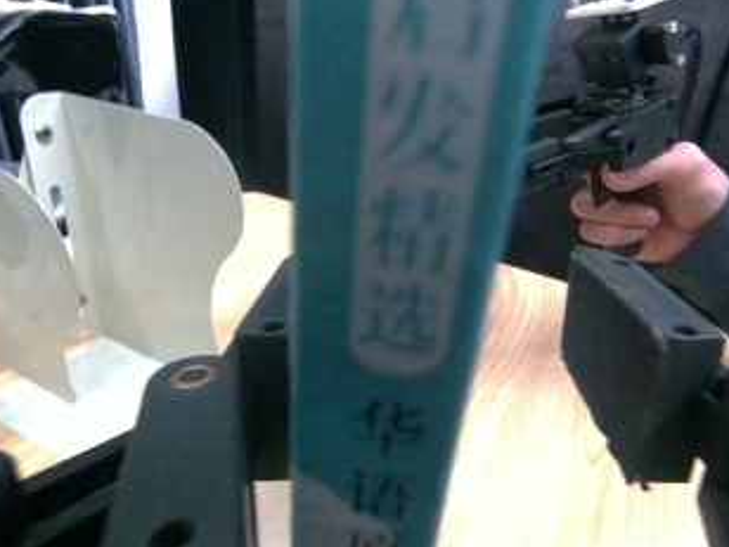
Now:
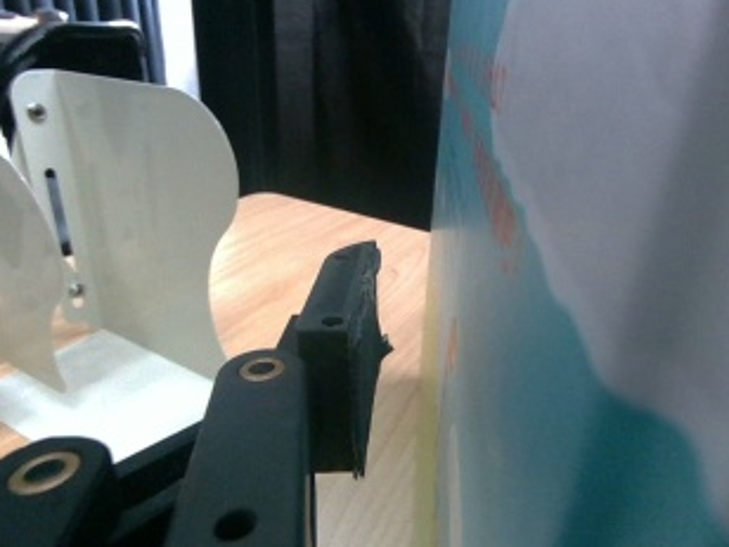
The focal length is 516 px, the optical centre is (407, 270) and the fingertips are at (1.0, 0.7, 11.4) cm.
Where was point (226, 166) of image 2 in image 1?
[229, 191]
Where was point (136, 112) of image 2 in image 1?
[138, 134]
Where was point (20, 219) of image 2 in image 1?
[28, 236]
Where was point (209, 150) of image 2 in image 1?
[211, 173]
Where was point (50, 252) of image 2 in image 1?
[57, 267]
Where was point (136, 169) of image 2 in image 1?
[136, 184]
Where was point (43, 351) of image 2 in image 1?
[50, 361]
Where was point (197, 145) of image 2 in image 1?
[198, 167]
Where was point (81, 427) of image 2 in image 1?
[86, 432]
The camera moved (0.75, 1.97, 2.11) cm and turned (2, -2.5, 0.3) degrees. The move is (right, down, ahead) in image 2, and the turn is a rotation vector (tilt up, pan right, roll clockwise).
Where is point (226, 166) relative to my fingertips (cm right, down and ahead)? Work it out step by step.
Match in image 1: (229, 191)
Lens distortion: small
Corrected for the turn = (229, 191) rotated by (-2, 2.5, -0.3) degrees = (254, 211)
Parallax in y = 211 − 166 = 45 px
Pixels from centre = 211 − 270 = -59 px
Depth = (focal length × move down − pixels from centre × move ahead) / parallax = (516 × 1.97 − (-59) × 2.11) / 45 = (1016.52 − (-124.49)) / 45 = 1141.01 / 45 = 25.4 cm
Right of the camera = (x − centre x) × depth / focal length = (226 − 407) × 25.4 / 516 = -8.9 cm
Down from the camera = (y − centre y) × depth / focal length = (166 − 270) × 25.4 / 516 = -5.1 cm
From the fingertips = (right, down, depth) − fingertips = (-8.9, -5.1, 25.4) − (1.0, 0.7, 11.4) = (-9.9, -5.8, 14.0) cm
Between the fingers? no
